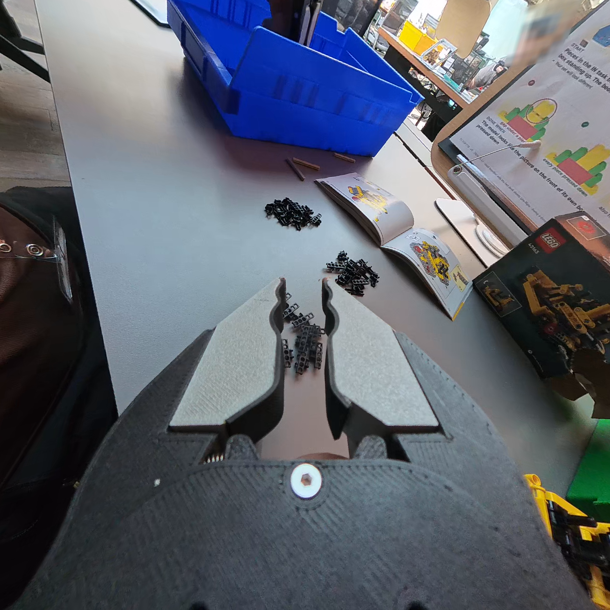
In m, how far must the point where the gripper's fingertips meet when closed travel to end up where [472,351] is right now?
0.228

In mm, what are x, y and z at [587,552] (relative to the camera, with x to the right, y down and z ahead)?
(145, 127, 131)

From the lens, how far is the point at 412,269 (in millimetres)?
313

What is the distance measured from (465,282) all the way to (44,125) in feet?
5.783

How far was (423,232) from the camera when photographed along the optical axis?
0.348 m

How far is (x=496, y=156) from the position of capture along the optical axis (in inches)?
13.77

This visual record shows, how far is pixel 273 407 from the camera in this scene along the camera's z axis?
71mm

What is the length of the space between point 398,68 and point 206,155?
7.953ft

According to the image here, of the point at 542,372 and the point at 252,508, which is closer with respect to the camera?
the point at 252,508

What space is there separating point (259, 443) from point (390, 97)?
1.441 ft

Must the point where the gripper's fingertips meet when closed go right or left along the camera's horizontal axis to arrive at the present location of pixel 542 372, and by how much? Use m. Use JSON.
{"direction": "right", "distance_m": 0.277}

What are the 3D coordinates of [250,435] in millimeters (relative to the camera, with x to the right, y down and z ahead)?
(-15, 36, 69)

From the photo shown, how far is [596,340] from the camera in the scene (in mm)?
243

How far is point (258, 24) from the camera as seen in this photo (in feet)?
1.244

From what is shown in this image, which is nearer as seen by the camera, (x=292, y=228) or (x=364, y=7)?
(x=292, y=228)

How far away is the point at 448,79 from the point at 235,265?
2.384 metres

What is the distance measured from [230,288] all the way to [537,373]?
362 millimetres

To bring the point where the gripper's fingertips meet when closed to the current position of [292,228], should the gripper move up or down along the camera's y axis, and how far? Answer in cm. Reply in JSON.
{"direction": "up", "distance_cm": 6.4}

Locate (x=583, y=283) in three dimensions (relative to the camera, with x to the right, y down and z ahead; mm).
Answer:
(263, -21, 242)

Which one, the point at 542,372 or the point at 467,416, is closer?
the point at 467,416

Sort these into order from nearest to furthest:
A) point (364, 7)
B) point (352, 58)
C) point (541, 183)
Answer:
point (541, 183) < point (352, 58) < point (364, 7)

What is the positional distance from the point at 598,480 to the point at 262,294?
0.319m

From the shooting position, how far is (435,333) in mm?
267

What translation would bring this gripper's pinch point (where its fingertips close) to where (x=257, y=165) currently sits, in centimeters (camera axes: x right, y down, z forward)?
(-5.4, -14.7, 14.3)

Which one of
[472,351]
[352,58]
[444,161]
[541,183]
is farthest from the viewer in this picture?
[352,58]

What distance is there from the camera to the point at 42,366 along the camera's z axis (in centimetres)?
19.6

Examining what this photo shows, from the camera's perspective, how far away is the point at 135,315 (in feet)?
0.515
